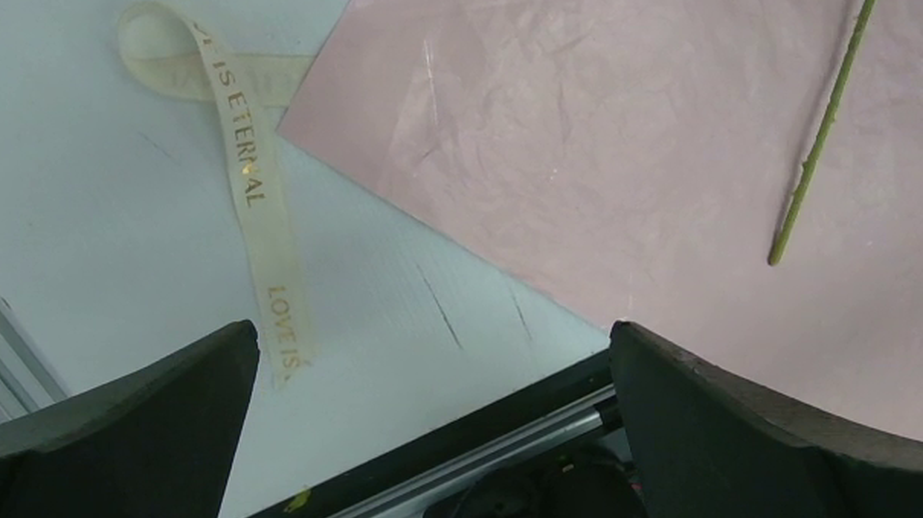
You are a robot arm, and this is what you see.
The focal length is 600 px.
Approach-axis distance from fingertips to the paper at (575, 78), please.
19.4 centimetres
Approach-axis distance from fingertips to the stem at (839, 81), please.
20.8 centimetres
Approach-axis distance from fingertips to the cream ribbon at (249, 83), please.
17.5 centimetres
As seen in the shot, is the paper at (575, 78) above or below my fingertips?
above
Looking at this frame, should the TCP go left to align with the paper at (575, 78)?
no
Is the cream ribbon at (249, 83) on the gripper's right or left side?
left
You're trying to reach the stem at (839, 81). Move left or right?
right
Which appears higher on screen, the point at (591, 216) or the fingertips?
the point at (591, 216)
